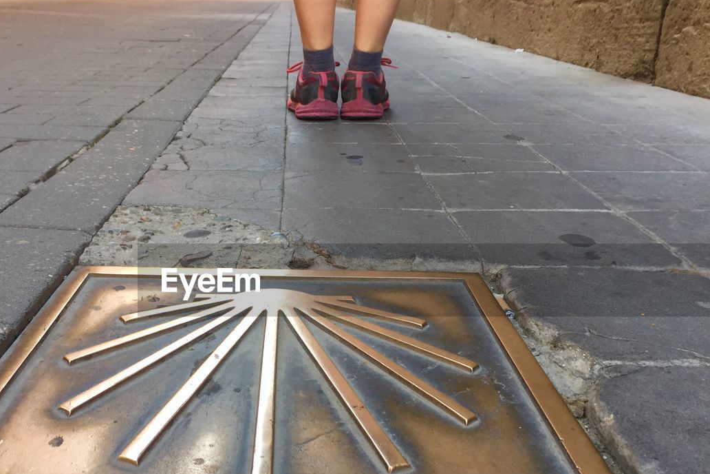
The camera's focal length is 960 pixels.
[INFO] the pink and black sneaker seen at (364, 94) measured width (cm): 9
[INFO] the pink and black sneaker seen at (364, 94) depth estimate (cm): 174
